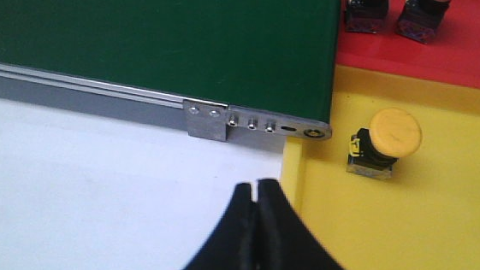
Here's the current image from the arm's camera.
[request] How far away along the pointing direction is the yellow tray located at (435, 237) from the gripper fingertips? Give it in cm. Leave out the unit.
[reply] 19
[request] Does the robot need to move its hand up or down, as its camera sees things, to point at the yellow tray located at (435, 237)?
[reply] down
[request] Work out how far the gripper fingertips are from the red tray located at (479, 49). Give it in cm. Leave out the unit.
[reply] 40
